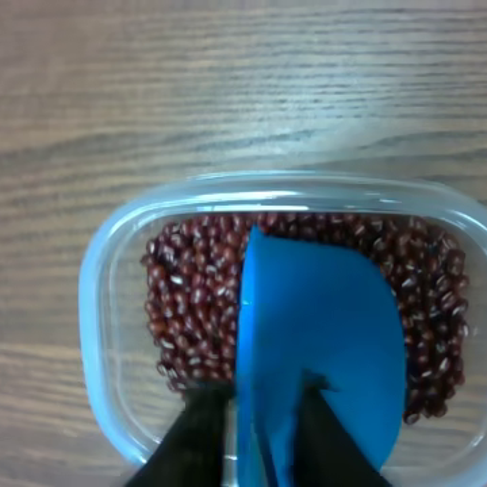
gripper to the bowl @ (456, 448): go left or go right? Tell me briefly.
Going by the photo, right.
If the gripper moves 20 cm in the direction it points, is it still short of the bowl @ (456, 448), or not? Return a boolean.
false
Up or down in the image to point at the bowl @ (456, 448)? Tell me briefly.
Should be down.
